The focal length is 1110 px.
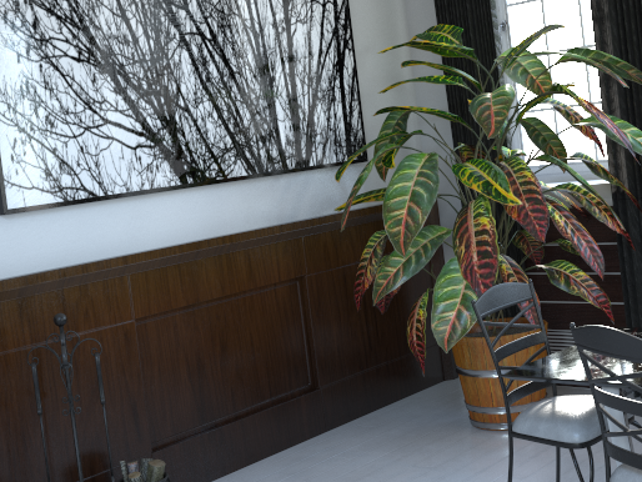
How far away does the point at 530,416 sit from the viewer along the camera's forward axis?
4.49 meters

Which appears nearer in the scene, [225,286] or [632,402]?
[632,402]

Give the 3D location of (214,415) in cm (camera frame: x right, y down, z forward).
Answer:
(-55, 90, 578)

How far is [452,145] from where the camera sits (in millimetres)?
7071

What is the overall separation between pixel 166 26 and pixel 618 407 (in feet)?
10.1

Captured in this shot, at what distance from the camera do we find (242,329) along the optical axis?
234 inches

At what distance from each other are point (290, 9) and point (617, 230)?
220 cm

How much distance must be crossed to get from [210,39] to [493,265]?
193 centimetres

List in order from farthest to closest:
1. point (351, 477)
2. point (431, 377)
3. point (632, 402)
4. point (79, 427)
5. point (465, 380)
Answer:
point (431, 377) → point (465, 380) → point (351, 477) → point (79, 427) → point (632, 402)

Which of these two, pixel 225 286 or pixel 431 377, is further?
pixel 431 377

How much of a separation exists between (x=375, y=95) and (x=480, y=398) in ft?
6.75

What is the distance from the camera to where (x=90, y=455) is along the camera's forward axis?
5119 mm

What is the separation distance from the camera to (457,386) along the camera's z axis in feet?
23.3

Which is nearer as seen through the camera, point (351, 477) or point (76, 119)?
point (76, 119)

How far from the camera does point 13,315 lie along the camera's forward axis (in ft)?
15.8

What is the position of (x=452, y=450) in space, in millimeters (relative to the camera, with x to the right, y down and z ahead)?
(673, 1065, 5711)

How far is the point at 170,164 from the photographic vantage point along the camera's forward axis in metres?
5.54

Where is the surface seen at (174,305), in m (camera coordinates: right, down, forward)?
(-0.73, 0.32, 5.53)

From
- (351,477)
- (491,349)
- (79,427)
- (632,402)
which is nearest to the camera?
(632,402)

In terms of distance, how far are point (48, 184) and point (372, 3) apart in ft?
9.10

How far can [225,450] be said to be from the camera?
5.77 meters

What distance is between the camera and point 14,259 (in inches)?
192

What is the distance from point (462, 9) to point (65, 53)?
2711 millimetres
